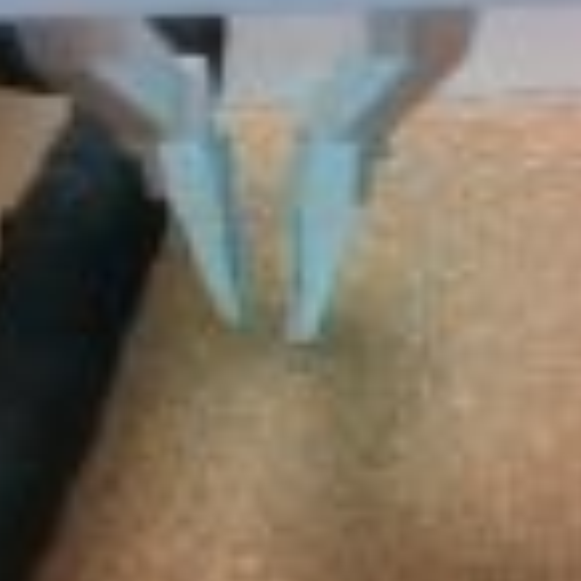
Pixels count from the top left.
Given the surface at 242,210 and the surface at 51,569, return the one closer to the camera.
the surface at 51,569
Given the surface at 234,537 and the surface at 465,202, return the one closer to the camera.
the surface at 234,537
Given the surface at 75,545 and the surface at 537,83, return the one closer to the camera.
the surface at 75,545
Compute the norm of the vector from the surface at 401,234 to the surface at 75,545. Answer in m.
0.185 meters
Distance of the surface at 465,202 relative to the surface at 537,83 (m)?
0.088 meters
Find the depth of the surface at 401,234. Answer in m.
0.370 meters
